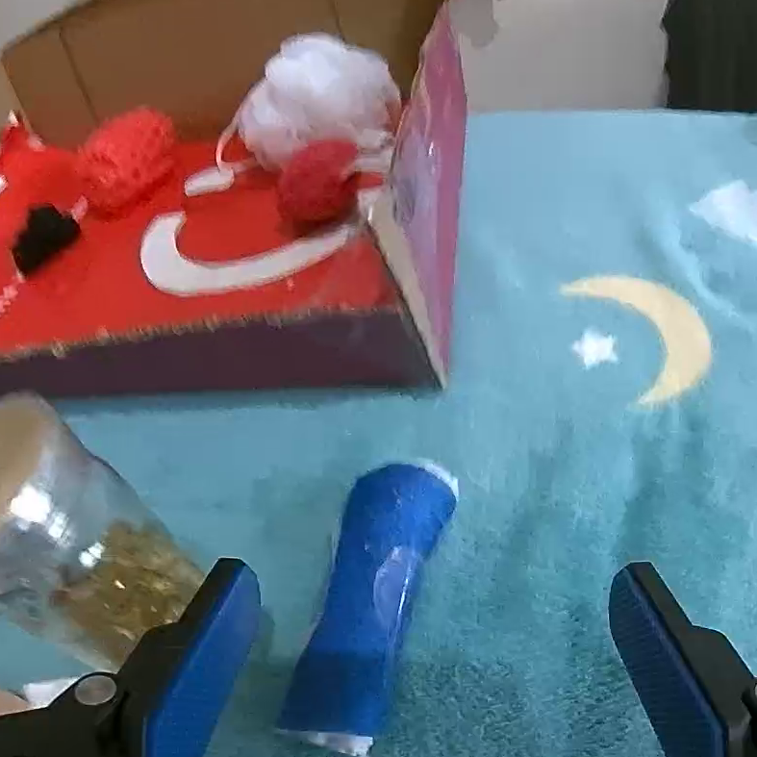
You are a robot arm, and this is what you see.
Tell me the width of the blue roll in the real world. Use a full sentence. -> The true width of the blue roll is 0.022 meters.
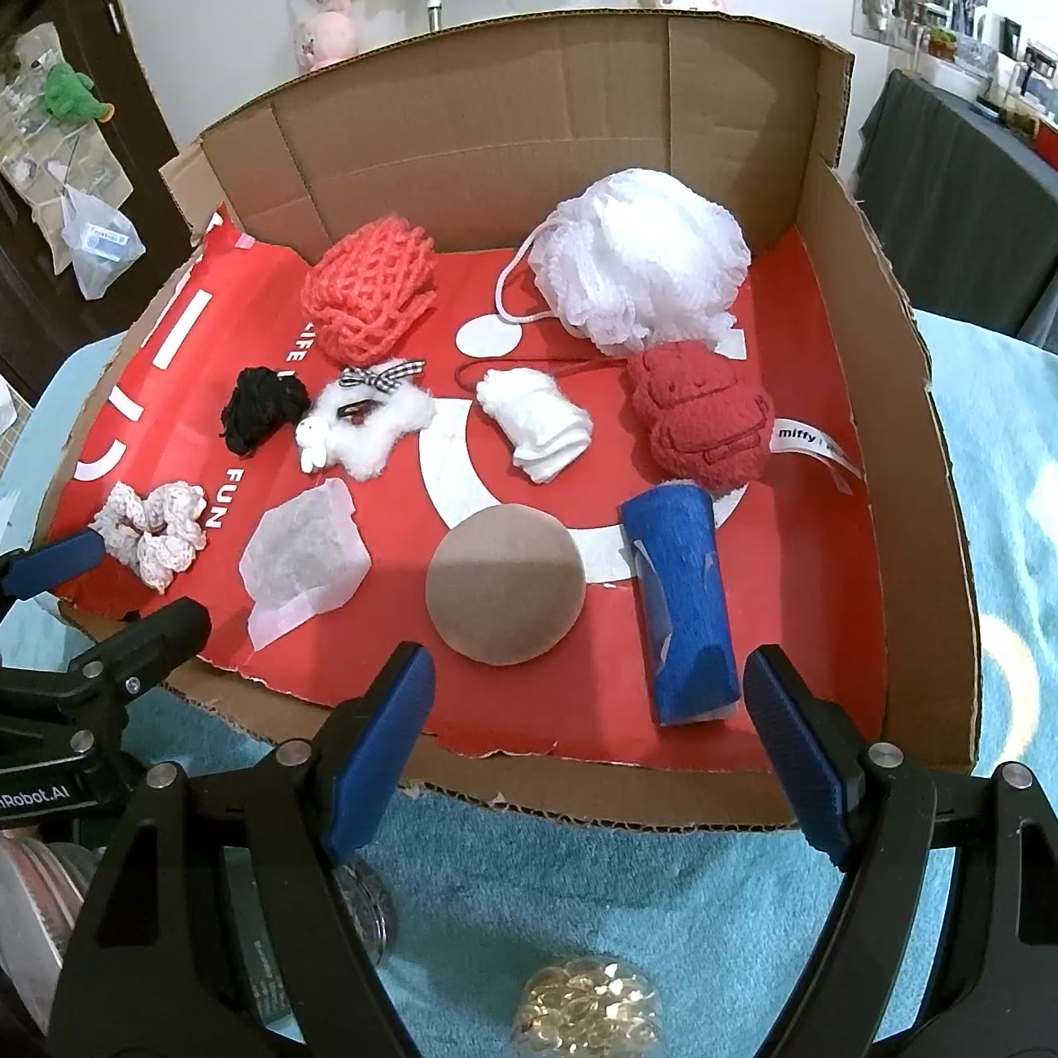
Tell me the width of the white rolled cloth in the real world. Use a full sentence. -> The true width of the white rolled cloth is 0.027 meters.
